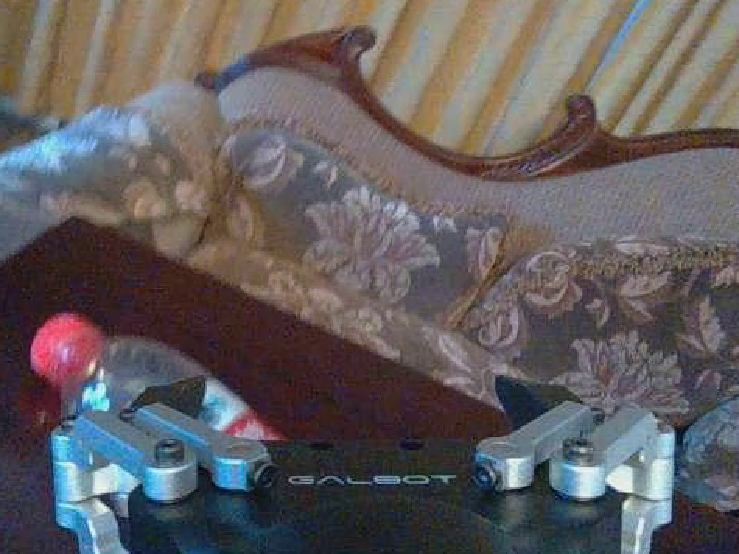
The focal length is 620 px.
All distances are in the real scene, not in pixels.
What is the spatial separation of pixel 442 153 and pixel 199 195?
26.40 inches

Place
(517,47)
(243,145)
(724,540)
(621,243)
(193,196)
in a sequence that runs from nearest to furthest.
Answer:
(724,540)
(193,196)
(243,145)
(621,243)
(517,47)

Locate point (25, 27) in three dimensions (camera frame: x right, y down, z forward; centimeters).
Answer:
(-117.1, -85.2, 195.2)

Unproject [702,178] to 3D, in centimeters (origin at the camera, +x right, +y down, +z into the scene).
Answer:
(80.2, -24.1, 152.8)

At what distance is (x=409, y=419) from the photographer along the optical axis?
41.2 centimetres

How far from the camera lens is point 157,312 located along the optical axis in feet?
1.263

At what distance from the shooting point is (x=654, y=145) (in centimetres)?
155.5

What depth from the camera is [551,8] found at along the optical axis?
1.867 meters

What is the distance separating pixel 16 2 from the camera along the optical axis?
193.2 cm

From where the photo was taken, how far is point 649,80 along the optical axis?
1957 millimetres

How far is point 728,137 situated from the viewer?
60.56 inches

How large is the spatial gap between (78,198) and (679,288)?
1230 mm

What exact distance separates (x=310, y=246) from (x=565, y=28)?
1.129 m

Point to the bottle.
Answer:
(134, 380)

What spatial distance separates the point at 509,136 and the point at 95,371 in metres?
1.920

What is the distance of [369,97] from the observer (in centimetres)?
153.4

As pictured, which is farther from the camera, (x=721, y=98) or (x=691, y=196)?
(x=721, y=98)

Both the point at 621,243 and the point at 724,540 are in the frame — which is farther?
the point at 621,243
